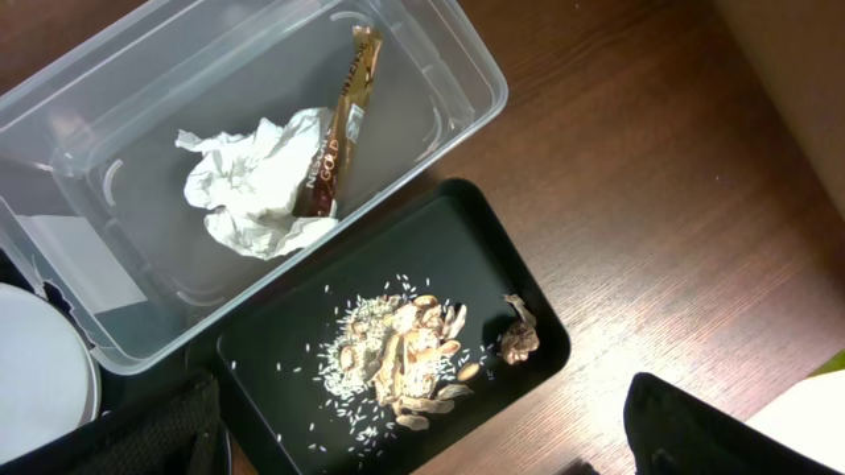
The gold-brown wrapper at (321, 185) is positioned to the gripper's left.
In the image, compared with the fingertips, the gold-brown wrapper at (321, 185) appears higher.
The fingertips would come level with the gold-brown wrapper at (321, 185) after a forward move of 0.25 metres.
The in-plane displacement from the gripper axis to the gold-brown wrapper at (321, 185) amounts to 0.08 metres to the left and 0.03 metres down.
